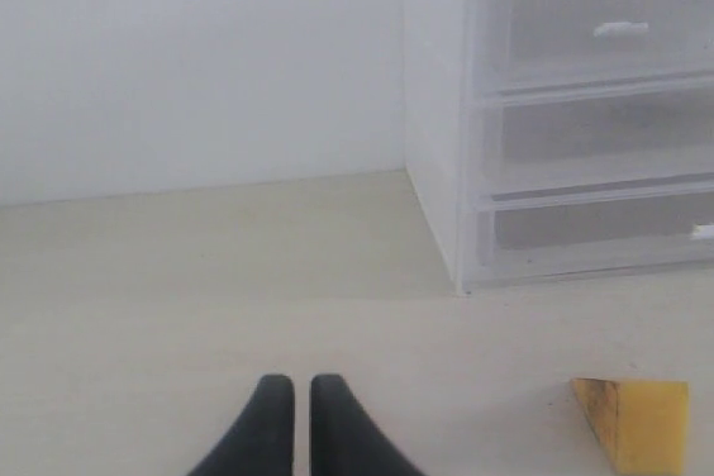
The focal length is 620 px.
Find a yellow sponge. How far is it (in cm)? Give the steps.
Location: (639, 417)
Opposite edges: (627, 474), (631, 381)
Size in pixels = sqrt((631 - 627)^2 + (474 - 381)^2) = 93 px
True size ≈ 5.0 cm
Depth = focal length * true size / size in pixels = 620 * 5.0 / 93 = 33.3 cm
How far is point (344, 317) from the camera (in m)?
0.47
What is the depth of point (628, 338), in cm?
41.3
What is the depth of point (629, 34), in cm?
38.2
